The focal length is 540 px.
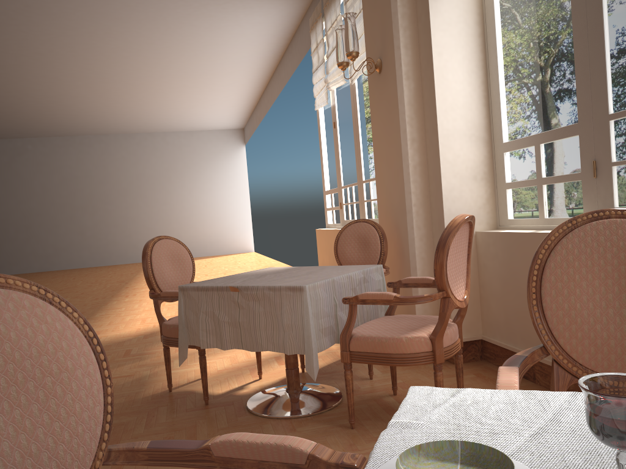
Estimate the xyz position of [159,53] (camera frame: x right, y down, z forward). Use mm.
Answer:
(-2641, -3240, 9350)

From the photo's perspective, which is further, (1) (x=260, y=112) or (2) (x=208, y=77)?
(1) (x=260, y=112)

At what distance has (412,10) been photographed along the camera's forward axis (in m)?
3.38

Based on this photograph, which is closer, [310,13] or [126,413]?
[126,413]

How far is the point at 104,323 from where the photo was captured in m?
5.91

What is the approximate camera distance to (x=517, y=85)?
3.04 meters

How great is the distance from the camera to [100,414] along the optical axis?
86cm

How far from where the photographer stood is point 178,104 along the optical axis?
523 inches

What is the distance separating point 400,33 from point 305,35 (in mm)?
5159

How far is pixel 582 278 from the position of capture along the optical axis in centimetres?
124

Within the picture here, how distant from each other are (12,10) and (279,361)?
6.35 metres

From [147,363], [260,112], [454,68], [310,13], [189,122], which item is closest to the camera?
[454,68]

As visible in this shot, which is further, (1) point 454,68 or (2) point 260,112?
(2) point 260,112

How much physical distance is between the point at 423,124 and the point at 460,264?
1301 mm

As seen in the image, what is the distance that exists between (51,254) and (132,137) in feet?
14.2

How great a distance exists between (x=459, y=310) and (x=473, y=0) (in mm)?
1950

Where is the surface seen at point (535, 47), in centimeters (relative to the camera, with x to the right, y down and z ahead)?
(117, -102, 285)

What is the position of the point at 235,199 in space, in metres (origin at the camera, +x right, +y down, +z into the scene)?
(-2.51, -1.34, 17.46)

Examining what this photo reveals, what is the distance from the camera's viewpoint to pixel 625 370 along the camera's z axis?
122 cm

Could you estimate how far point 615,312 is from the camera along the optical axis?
1.22m

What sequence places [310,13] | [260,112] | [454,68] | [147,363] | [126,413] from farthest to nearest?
1. [260,112]
2. [310,13]
3. [147,363]
4. [454,68]
5. [126,413]

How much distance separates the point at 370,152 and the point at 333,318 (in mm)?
3325

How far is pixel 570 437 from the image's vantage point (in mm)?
653
